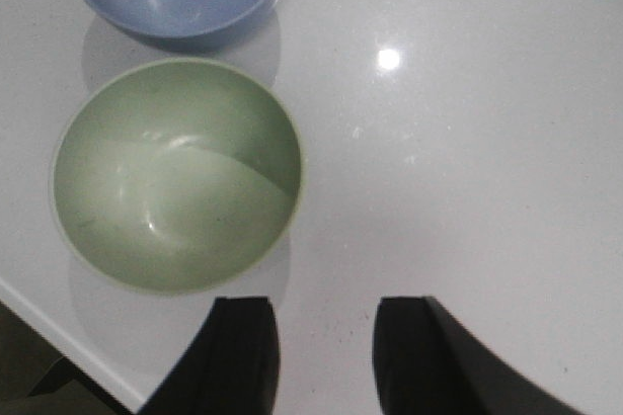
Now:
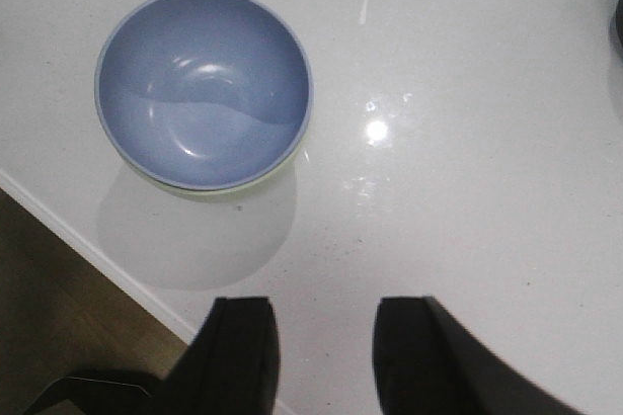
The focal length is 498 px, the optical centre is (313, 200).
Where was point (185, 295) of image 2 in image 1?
hidden
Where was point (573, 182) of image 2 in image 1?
out of view
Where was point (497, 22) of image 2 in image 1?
[542, 19]
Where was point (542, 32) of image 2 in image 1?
[598, 32]
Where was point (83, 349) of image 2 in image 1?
hidden
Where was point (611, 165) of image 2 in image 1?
out of view
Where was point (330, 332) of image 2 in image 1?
out of view
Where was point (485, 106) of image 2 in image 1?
[523, 138]
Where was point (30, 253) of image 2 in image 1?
hidden
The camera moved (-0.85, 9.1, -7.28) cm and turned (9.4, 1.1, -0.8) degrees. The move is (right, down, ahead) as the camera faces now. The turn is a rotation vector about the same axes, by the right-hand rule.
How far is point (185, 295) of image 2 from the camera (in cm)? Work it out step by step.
Same point in image 1: hidden, so can't triangulate
Depth: about 33.8 cm
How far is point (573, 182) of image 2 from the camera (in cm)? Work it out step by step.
Same point in image 1: out of view, so can't triangulate
Depth: about 37.8 cm
